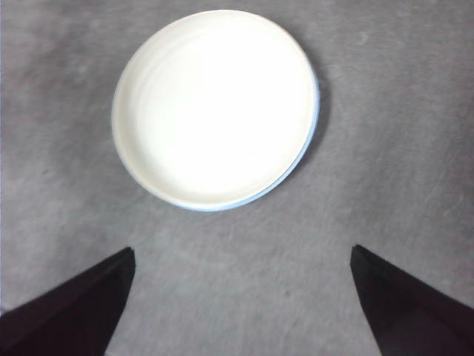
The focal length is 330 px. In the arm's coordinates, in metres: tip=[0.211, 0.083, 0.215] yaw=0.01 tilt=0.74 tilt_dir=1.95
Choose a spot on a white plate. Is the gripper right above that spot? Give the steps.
White plate: pixel (216, 105)
Going straight down, the gripper lands at: (310, 274)
Gap right in the image ≈ -0.087 m
Gap up in the image ≈ 0.173 m
Image right, in the arm's axes = (cos(yaw), sin(yaw)) = (cos(0.01), sin(0.01)) = (1.000, 0.010)
Image up, in the arm's axes = (-sin(yaw), cos(yaw)) = (-0.010, 1.000)
Move = gap right × image right + gap up × image up = -0.087 × (1.000, 0.010) + 0.173 × (-0.010, 1.000) = (-0.089, 0.172) m
Target = tip + move = (0.211, 0.083) + (-0.089, 0.172) = (0.122, 0.255) m
Distance to move = √((-0.089)² + 0.172²) = 0.194 m
Lined up (within 0.02 m)? 0.194 ≥ 0.02, so no
